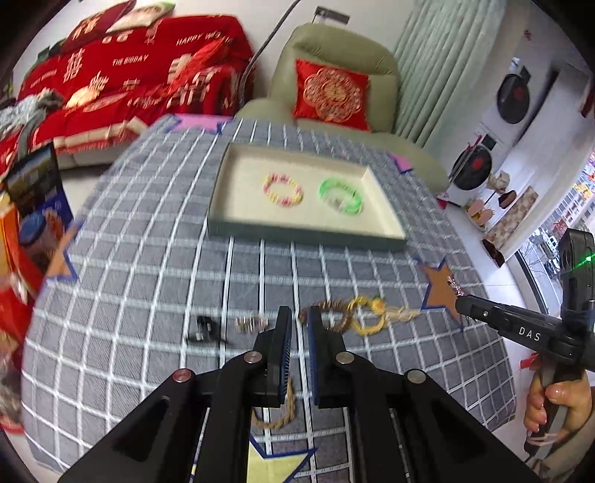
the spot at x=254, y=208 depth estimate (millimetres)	320
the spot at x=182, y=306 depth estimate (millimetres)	211
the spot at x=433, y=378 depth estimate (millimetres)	226
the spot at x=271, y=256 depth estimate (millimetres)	279
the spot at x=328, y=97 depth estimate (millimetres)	925
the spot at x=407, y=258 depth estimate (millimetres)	348
